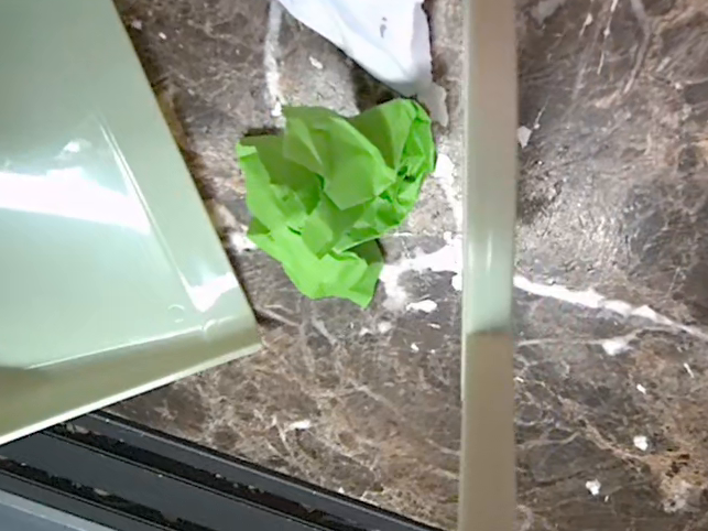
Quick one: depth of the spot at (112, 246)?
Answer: approximately 268 millimeters
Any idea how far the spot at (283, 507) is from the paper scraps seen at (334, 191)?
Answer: approximately 156 millimeters
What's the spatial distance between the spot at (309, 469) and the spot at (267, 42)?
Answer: approximately 157 millimeters
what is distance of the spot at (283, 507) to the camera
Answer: approximately 320 millimeters
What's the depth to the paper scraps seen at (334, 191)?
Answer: approximately 211 millimeters
